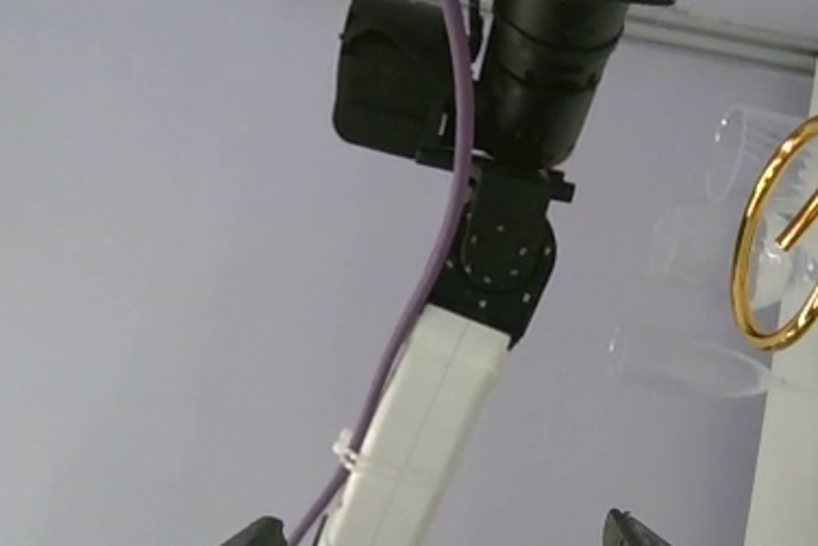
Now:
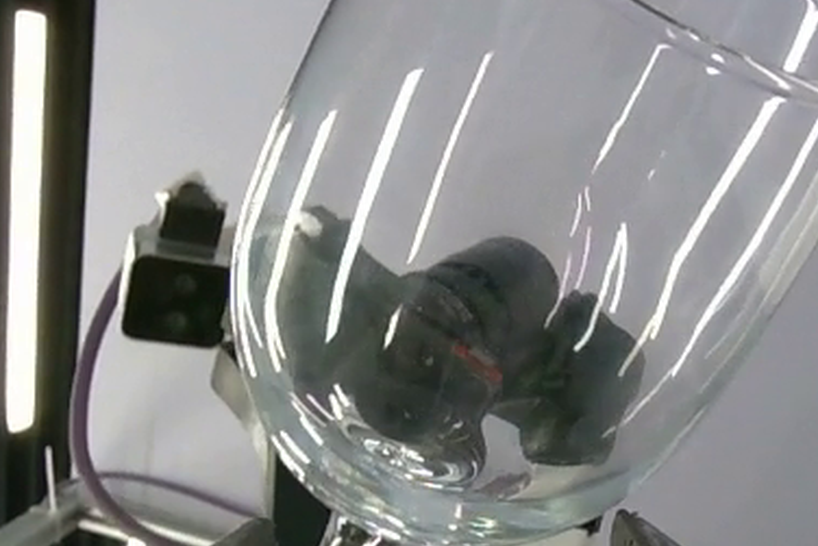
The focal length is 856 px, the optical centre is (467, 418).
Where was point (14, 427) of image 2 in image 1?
out of view
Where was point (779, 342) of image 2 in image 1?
out of view
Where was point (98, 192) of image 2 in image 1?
out of view
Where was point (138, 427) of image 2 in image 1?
out of view
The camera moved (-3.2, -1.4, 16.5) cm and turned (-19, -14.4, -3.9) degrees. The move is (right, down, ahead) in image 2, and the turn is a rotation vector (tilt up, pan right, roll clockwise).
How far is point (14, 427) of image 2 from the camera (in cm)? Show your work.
In image 1: out of view, so can't triangulate
Depth ≈ 250.6 cm
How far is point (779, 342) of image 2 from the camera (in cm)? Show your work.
In image 1: out of view, so can't triangulate
Depth ≈ 74.5 cm
